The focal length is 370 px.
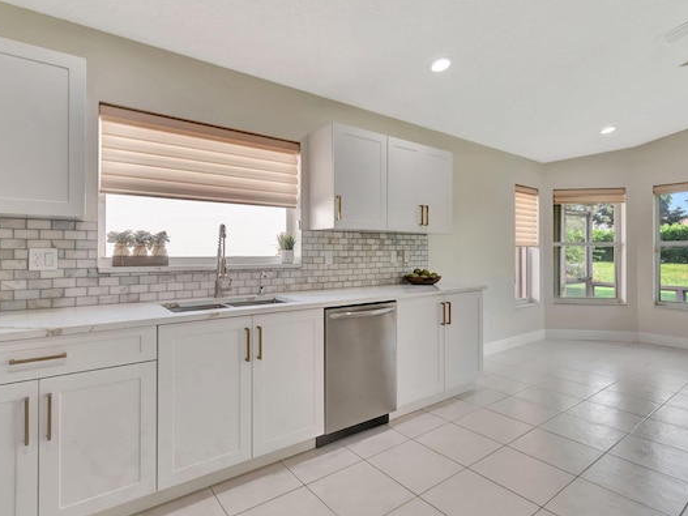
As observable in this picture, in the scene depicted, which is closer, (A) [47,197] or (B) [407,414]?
(A) [47,197]

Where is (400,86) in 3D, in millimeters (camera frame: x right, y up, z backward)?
(469, 1437, -3051)

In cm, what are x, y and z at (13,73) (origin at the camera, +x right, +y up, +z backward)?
(-153, 85, -165)

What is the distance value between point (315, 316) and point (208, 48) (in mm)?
1898

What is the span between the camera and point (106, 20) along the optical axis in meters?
2.07

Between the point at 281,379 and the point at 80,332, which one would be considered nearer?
the point at 80,332

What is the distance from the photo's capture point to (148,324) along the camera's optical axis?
173 cm

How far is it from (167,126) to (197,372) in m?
1.61

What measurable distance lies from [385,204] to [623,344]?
14.1ft

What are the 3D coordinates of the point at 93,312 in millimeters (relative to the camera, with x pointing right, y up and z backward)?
(-1295, -282, -1869)

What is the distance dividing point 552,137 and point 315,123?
308 centimetres

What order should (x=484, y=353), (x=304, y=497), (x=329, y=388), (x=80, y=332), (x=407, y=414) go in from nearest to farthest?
(x=80, y=332)
(x=304, y=497)
(x=329, y=388)
(x=407, y=414)
(x=484, y=353)

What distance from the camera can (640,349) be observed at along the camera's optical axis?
4809 mm

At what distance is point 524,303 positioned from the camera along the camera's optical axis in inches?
202

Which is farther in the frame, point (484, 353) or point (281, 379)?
point (484, 353)

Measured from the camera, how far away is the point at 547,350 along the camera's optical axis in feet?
15.5

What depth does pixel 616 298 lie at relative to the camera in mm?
5317

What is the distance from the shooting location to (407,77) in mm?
2925

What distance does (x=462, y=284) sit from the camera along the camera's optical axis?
3.68 metres

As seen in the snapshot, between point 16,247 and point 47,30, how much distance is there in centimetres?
123

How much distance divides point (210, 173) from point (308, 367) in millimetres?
1532

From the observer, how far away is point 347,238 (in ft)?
10.8

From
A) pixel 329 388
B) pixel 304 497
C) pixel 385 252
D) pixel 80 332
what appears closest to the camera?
pixel 80 332
